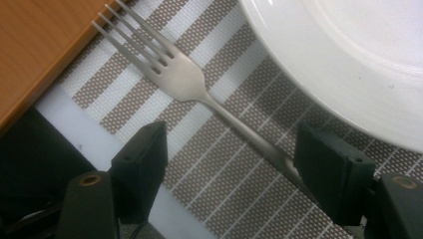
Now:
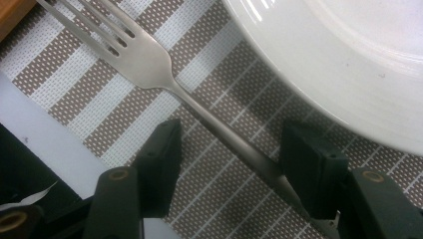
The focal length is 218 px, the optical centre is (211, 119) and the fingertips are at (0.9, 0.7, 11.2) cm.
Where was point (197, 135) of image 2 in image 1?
[227, 141]
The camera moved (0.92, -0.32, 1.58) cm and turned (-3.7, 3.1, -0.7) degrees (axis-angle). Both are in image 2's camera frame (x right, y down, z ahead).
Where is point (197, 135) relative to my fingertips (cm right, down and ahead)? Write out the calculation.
In image 1: (227, 141)
Lens distortion: small
Corrected for the turn = (227, 141) rotated by (3.7, -3.1, 0.7) degrees = (215, 127)
Parallax in x = 215 - 197 = 18 px
Pixels from centre = 215 - 211 = 4 px
Depth = (focal length × move right - pixels from centre × move ahead) / parallax = (218 × 0.92 - 4 × 1.58) / 18 = (200.56 - 6.32) / 18 = 194.24 / 18 = 10.8 cm
Right of the camera = (x - centre x) × depth / focal length = (197 - 211) × 10.8 / 218 = -0.7 cm
Down from the camera = (y - centre y) × depth / focal length = (135 - 119) × 10.8 / 218 = 0.8 cm
Offset = (right, down, depth) - fingertips = (-0.7, 0.8, 10.8) - (0.9, 0.7, 11.2) = (-1.6, 0.1, -0.4) cm
If I closed now, would that point be between the fingertips? yes
